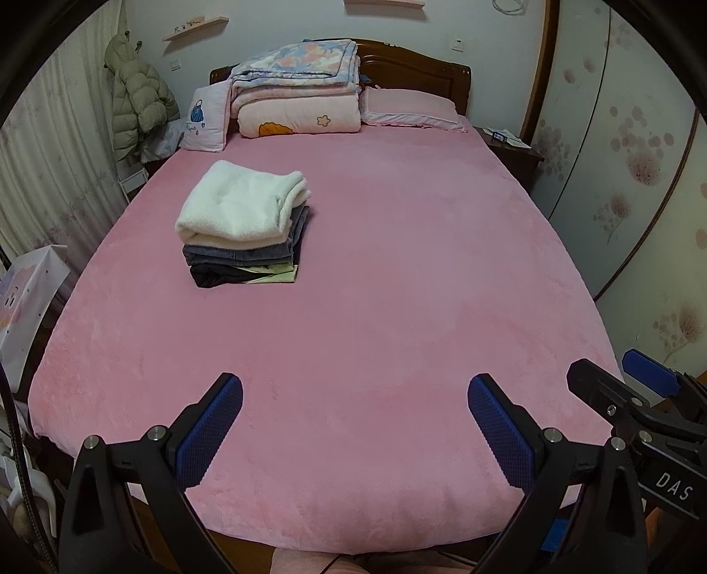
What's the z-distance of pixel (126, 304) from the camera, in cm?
about 56.0 cm
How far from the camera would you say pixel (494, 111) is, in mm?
about 1515 mm
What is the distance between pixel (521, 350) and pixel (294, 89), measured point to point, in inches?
about 54.7 in
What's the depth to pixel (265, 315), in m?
about 0.556 m
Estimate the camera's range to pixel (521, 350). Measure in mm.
about 495 mm
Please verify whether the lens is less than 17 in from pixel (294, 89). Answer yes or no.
no
